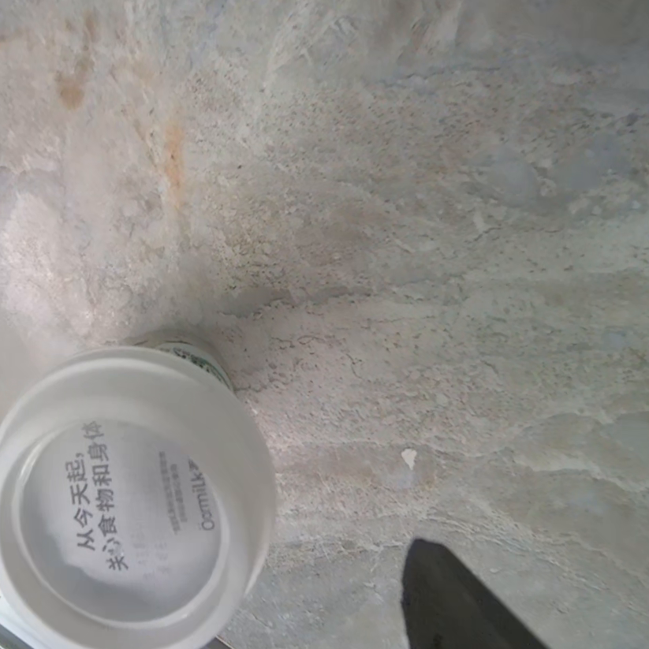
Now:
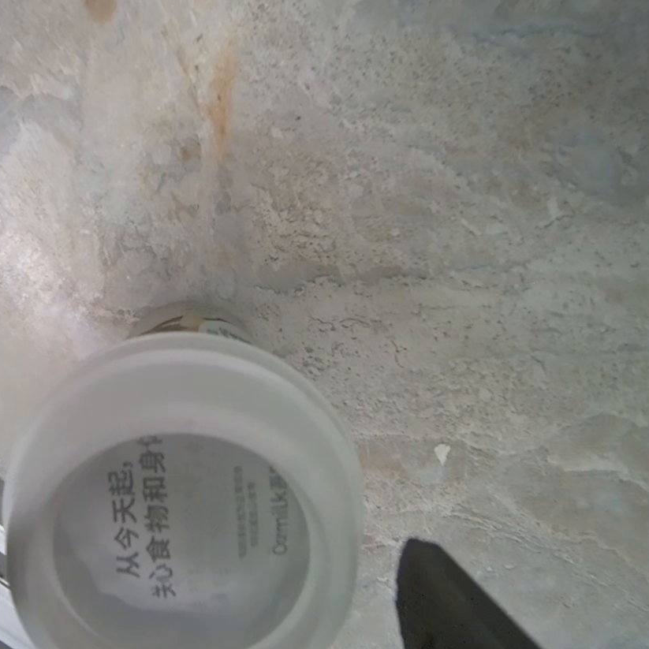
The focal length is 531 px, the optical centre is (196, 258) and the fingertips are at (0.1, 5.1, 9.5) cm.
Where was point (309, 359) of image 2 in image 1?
[274, 375]
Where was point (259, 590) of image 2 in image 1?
[194, 562]
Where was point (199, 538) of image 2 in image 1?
[138, 515]
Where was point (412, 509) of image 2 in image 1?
[388, 513]
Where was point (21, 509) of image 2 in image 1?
out of view
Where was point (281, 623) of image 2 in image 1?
[197, 581]
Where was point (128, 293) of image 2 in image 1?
[113, 326]
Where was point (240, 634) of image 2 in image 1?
[180, 599]
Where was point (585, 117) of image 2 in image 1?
[496, 140]
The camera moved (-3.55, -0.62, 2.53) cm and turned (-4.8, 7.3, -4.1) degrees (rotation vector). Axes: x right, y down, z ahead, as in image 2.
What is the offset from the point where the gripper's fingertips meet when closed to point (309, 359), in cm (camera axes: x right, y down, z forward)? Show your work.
In image 1: (274, 375)
Lens distortion: small
Corrected for the turn = (274, 375) rotated by (4.8, -7.3, 4.1) degrees = (198, 331)
Parallax in x = 198 - 309 = -111 px
Pixels from centre = 198 - 196 = 2 px
Depth = (focal length * move right - pixels from centre * move ahead) / parallax = (531 * (-3.55) - 2 * 2.53) / (-111) = (-1885.05 - 5.06) / (-111) = -1890.11 / (-111) = 17.0 cm
Right of the camera: about 3.6 cm
Down from the camera: about 3.0 cm
From the fingertips = (right, down, depth) - fingertips = (3.6, 3.0, 17.0) - (0.1, 5.1, 9.5) = (3.5, -2.1, 7.5) cm
Would the fingertips close on that exact spot? no
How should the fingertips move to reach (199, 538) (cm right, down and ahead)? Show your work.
In image 1: (138, 515)
Lens distortion: small
Corrected for the turn = (138, 515) rotated by (4.8, -7.3, 4.1) degrees = (55, 460)
Parallax in x = 55 - 199 = -144 px
Pixels from centre = 55 - 196 = -141 px
Depth = (focal length * move right - pixels from centre * move ahead) / parallax = (531 * (-3.55) - (-141) * 2.53) / (-144) = (-1885.05 - (-356.73)) / (-144) = -1528.32 / (-144) = 10.6 cm
Right of the camera: about 0.1 cm
Down from the camera: about 5.2 cm
From the fingertips = (right, down, depth) - fingertips = (0.1, 5.2, 10.6) - (0.1, 5.1, 9.5) = (0.0, 0.1, 1.1) cm
Would the fingertips close on that exact spot? maybe
